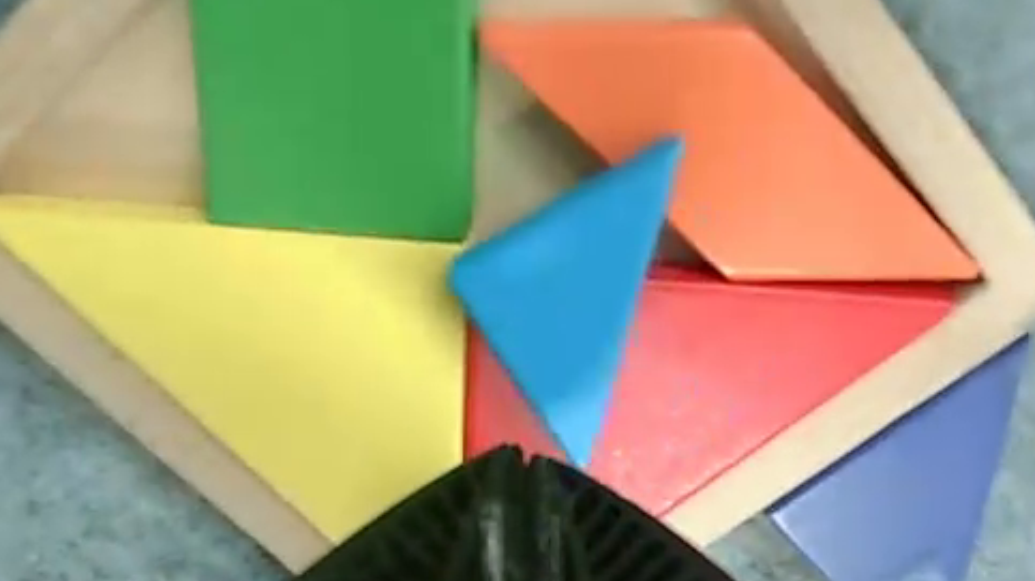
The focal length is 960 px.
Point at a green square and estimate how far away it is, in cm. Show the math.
Location: (335, 93)
Edge pixels: (196, 89), (474, 99)
Span in the image = sqrt((474 - 196)^2 + (99 - 89)^2) = 278 px
True span ≈ 3.6 cm
Distance = focal length * true span / span in the image = 960 * 3.6 / 278 = 12.4 cm
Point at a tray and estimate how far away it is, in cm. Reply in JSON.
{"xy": [845, 20], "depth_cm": 12.2}
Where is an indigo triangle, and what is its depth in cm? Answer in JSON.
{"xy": [909, 502], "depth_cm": 14.8}
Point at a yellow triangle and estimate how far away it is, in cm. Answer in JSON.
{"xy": [245, 337], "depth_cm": 13.7}
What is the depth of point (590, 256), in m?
0.124
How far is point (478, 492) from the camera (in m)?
0.111
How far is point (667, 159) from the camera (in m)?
0.123
